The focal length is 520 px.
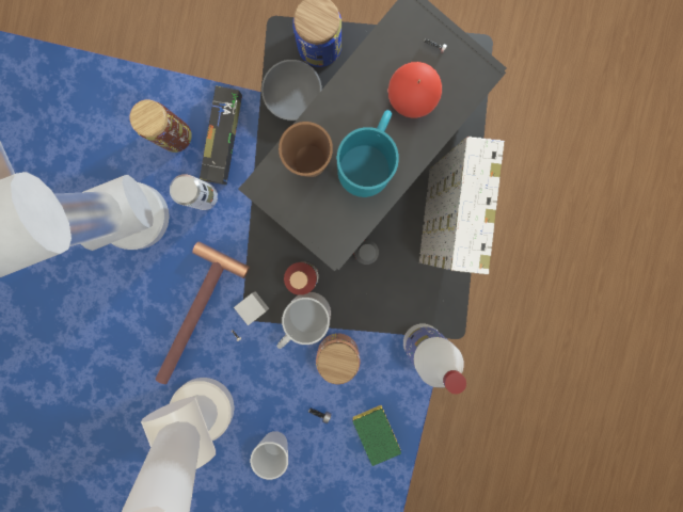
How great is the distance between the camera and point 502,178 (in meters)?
1.86

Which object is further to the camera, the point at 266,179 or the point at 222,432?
the point at 222,432

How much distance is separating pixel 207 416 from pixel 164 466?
0.31 meters

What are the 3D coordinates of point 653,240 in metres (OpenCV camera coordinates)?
(1.122, -0.056, 1.862)

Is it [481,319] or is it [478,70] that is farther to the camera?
[481,319]

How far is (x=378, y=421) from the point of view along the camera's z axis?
100.2 centimetres

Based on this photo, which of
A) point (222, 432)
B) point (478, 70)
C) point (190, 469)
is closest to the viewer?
point (190, 469)

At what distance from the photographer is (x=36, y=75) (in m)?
1.01

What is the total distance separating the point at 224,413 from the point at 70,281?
1.316 feet

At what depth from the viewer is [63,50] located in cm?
101.4

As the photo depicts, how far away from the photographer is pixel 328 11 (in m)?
0.89

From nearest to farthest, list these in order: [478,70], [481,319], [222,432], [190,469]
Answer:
[190,469], [478,70], [222,432], [481,319]

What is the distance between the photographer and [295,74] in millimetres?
1006

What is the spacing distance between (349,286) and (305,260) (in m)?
0.10

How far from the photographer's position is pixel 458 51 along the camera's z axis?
0.73m

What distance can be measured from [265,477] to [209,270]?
1.307 feet

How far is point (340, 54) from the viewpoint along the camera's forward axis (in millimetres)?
1013

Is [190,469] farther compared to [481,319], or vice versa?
[481,319]

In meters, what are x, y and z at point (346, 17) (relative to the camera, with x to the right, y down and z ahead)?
(0.017, -0.850, 1.847)

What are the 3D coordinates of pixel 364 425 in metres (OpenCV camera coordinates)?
(0.044, 0.327, 1.002)

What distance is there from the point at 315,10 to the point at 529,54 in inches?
48.57

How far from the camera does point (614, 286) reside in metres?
1.87

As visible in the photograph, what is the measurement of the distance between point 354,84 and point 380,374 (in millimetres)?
564
